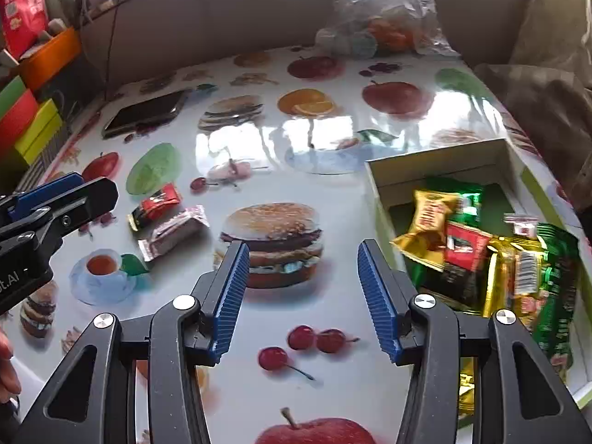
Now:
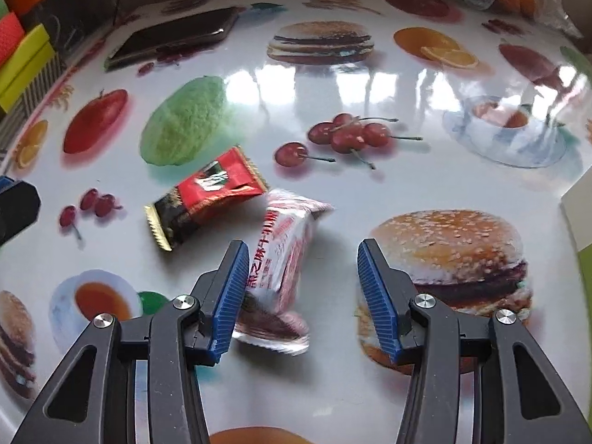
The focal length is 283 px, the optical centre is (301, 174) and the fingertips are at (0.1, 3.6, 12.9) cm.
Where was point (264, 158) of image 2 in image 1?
[186, 186]
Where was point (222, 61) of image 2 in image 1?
[173, 132]
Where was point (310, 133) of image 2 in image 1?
[209, 170]
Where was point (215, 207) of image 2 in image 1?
[158, 210]
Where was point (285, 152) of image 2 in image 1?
[196, 182]
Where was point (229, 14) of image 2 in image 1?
[179, 97]
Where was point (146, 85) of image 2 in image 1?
[129, 149]
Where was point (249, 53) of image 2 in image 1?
[189, 125]
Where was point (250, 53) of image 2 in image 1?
[190, 125]
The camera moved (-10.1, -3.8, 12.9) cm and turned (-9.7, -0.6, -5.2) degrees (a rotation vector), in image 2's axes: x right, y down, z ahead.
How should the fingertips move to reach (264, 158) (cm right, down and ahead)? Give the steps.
Match in image 1: (186, 186)
Lens distortion: too large to triangulate
Depth by eye ≈ 16.3 cm
Right of the camera = (x - centre x) · depth / focal length = (264 - 301) · 16.3 / 283 = -2.1 cm
Down from the camera = (y - centre y) · depth / focal length = (158 - 174) · 16.3 / 283 = -0.9 cm
Offset = (right, down, depth) - fingertips = (-2.1, -0.9, 16.3) - (0.1, 3.6, 12.9) = (-2.2, -4.5, 3.4) cm
Is that point where the fingertips would close? no
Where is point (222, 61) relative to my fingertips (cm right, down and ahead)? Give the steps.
Match in image 1: (173, 132)
Lens distortion: too large to triangulate
Depth by eye ≈ 22.9 cm
Right of the camera ≈ -7.0 cm
Down from the camera ≈ -9.9 cm
Offset = (right, down, depth) - fingertips = (-7.0, -9.9, 22.9) - (0.1, 3.6, 12.9) = (-7.1, -13.5, 10.0) cm
Is that point where the fingertips would close? no
